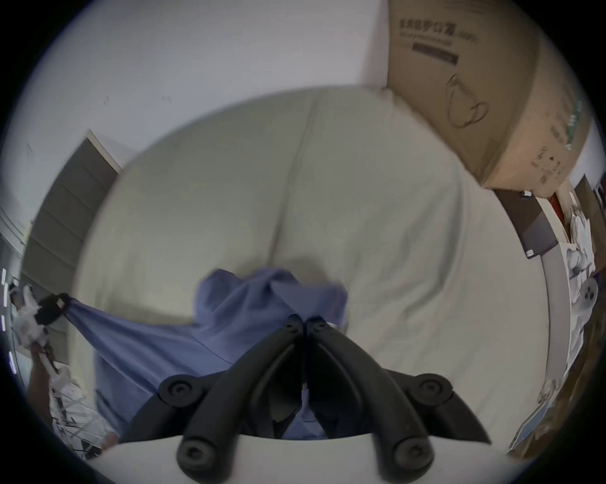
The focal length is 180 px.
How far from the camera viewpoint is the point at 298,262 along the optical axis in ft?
0.696

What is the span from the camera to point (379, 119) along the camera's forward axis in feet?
1.132

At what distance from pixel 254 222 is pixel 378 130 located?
326mm

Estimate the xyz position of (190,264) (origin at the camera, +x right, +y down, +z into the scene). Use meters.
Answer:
(-0.166, 0.034, 0.232)

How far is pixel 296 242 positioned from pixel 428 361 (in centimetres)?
21.8

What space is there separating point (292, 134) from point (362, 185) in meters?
0.203

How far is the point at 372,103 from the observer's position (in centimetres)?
39.9

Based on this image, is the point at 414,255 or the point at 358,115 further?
the point at 358,115

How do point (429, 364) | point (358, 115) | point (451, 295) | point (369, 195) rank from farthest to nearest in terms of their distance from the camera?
point (358, 115) → point (369, 195) → point (451, 295) → point (429, 364)

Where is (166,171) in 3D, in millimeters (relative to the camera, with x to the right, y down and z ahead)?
(-376, -195, 378)

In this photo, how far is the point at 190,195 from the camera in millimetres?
301

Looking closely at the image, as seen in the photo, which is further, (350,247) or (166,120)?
(166,120)

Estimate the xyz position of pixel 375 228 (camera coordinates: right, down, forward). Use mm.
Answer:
(93, -17, 218)

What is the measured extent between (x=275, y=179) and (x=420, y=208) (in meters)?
0.231

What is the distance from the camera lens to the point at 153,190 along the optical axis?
0.350m

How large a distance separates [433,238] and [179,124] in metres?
0.992

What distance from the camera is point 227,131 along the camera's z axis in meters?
0.405

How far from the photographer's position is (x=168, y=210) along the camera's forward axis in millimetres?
298

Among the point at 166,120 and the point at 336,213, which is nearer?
the point at 336,213

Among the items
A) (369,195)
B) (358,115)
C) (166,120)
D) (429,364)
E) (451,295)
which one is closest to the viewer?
(429,364)

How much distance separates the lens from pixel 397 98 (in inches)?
16.82

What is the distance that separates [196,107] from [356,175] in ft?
2.510

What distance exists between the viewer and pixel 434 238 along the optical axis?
20.0cm
